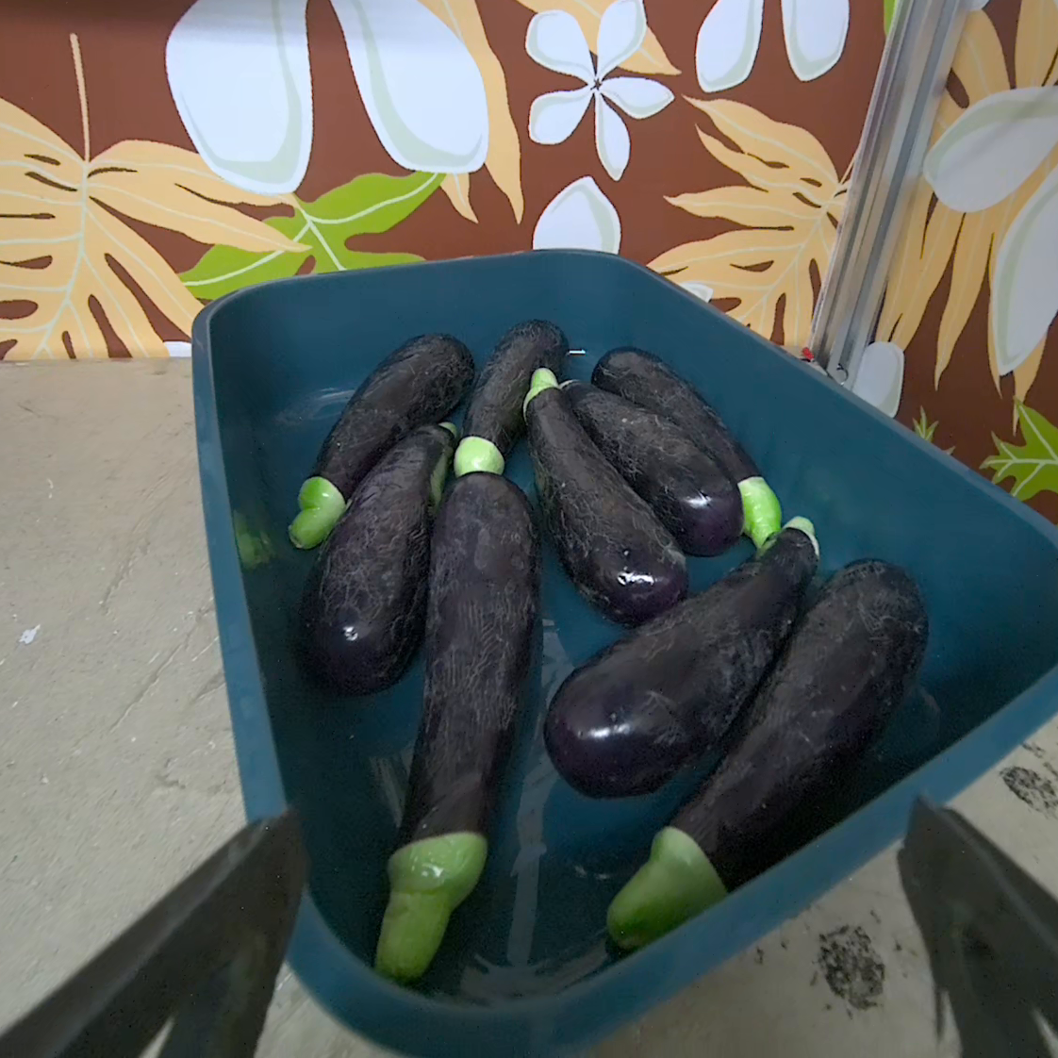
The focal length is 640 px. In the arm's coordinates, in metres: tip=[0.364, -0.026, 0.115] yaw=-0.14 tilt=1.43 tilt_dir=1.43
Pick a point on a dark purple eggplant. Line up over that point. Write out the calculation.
Dark purple eggplant: pixel (649, 702)
Spot straight below the gripper: (591, 948)
Gap right in the picture ≈ 0.018 m
Gap up in the picture ≈ 0.075 m
Picture right, in the arm's axes = (cos(yaw), sin(yaw)) = (cos(-0.14), sin(-0.14)) = (0.990, -0.140)
Picture up, in the arm's axes = (-sin(yaw), cos(yaw)) = (0.140, 0.990)
Move = gap right × picture right + gap up × picture up = 0.018 × (0.990, -0.140) + 0.075 × (0.140, 0.990) = (0.028, 0.072) m
Goal = tip + move = (0.364, -0.026) + (0.028, 0.072) = (0.392, 0.046) m
Distance to move = √(0.028² + 0.072²) = 0.077 m
Already lined up (within 0.02 m)? 0.077 ≥ 0.02, so no
